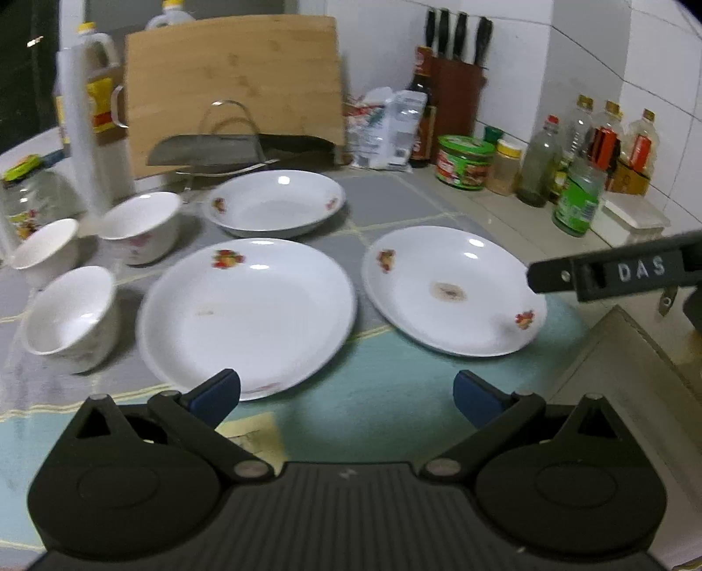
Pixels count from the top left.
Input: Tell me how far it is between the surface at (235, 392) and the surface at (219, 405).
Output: about 1.3cm
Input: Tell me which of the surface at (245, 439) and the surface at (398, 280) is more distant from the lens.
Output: the surface at (398, 280)
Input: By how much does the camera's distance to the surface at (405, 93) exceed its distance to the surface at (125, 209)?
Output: about 14.1cm
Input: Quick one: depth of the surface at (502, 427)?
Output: about 7.2cm
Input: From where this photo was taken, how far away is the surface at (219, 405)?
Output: about 11.5cm
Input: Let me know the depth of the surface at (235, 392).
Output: about 12.7cm
